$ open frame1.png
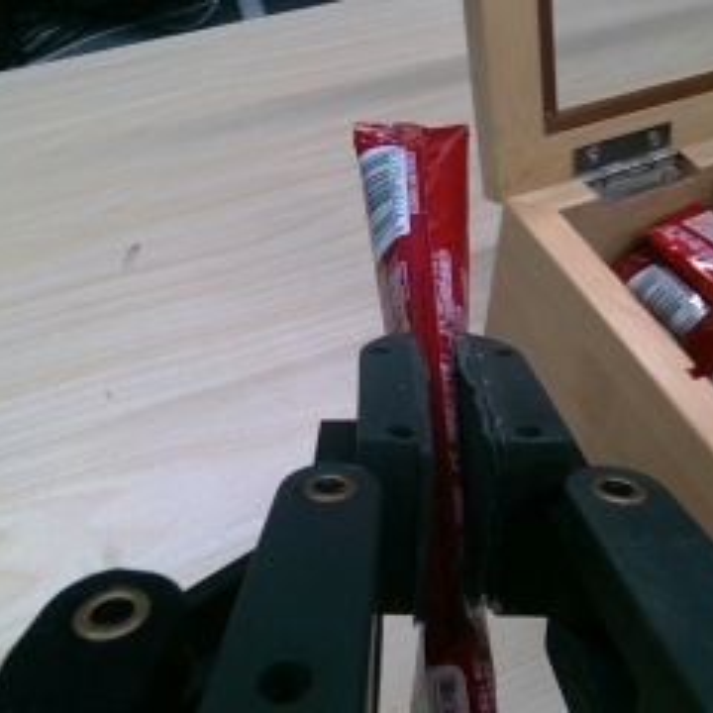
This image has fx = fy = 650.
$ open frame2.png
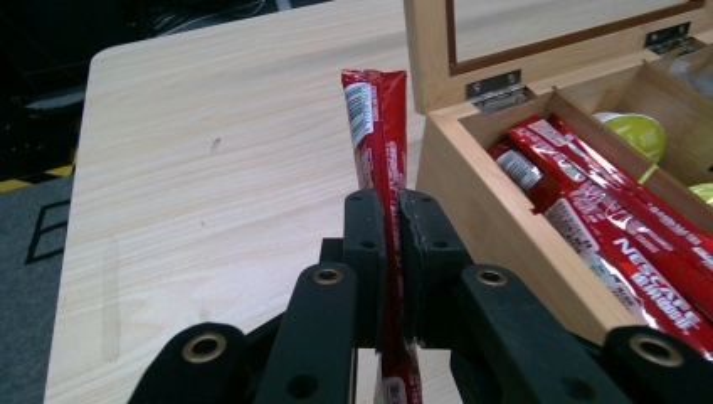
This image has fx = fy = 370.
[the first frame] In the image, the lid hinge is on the right.
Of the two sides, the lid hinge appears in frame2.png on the right.
